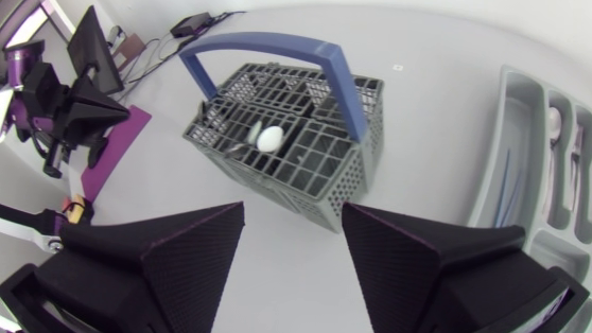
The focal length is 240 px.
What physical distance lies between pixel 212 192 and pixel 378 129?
278 millimetres

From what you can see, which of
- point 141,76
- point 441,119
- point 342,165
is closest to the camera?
point 342,165

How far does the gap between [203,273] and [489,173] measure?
0.283 metres

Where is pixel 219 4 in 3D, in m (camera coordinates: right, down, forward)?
(-0.350, -0.718, 0.866)

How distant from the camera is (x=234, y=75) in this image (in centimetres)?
32.8

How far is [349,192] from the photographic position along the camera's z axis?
240mm

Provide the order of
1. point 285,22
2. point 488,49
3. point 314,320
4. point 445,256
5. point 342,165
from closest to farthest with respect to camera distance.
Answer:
point 445,256 < point 342,165 < point 314,320 < point 488,49 < point 285,22

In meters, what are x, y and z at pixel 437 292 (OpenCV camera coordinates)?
(0.035, 0.032, 0.047)

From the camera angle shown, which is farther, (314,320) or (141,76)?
(141,76)

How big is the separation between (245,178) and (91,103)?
214 millimetres

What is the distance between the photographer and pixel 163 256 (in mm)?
47

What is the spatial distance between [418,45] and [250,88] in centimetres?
36.6

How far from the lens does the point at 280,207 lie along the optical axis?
333 millimetres

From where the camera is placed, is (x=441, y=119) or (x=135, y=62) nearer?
(x=441, y=119)

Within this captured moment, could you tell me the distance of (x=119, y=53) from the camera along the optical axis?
1540 mm

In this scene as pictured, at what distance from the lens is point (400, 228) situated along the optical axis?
0.066 meters

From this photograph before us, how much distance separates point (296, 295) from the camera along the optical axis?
0.866 feet

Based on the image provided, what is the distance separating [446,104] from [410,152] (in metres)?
0.114

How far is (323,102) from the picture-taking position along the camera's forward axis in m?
0.239

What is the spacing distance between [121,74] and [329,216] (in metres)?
1.496

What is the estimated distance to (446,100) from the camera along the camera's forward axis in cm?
32.7

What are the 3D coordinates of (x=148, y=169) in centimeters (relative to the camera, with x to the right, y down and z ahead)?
(-34.4, 1.3, 48.7)

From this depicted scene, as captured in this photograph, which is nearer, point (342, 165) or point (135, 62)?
point (342, 165)
